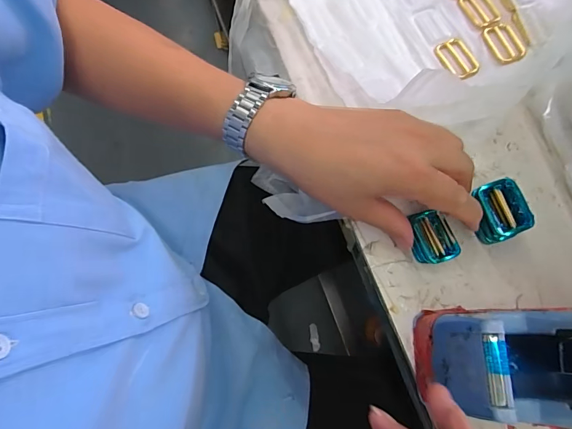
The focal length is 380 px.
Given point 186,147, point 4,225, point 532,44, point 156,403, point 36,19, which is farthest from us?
point 186,147

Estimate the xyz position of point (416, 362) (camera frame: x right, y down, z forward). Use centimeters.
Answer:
(10.4, 11.7, 29.8)

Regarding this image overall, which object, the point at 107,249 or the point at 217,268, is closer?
the point at 107,249

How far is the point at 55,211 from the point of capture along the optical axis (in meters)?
0.20

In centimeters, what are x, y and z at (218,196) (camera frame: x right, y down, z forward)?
(-8.0, -2.1, 44.5)

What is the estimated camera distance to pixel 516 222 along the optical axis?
0.30 metres

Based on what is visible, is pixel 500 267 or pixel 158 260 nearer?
pixel 158 260

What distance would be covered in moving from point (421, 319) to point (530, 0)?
0.35m

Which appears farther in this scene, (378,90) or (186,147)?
(186,147)

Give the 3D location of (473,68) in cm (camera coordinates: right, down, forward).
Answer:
(18.7, -14.6, 37.6)

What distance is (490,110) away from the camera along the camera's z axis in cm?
34.4

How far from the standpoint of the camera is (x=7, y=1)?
0.25 meters

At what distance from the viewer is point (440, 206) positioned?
273 mm

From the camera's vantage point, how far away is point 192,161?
51.9 centimetres

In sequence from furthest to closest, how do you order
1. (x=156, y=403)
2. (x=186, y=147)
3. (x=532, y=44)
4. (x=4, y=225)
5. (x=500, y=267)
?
(x=186, y=147) > (x=532, y=44) > (x=500, y=267) > (x=156, y=403) > (x=4, y=225)

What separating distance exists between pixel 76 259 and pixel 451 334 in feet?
0.79

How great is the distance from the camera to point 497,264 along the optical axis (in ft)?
1.07

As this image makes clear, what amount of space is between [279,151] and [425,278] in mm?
167

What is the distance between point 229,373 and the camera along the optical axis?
382 millimetres

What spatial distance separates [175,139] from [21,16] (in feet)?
0.85

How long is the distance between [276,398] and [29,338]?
294mm

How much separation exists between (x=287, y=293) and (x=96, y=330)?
87.8cm

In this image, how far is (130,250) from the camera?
25.8 centimetres
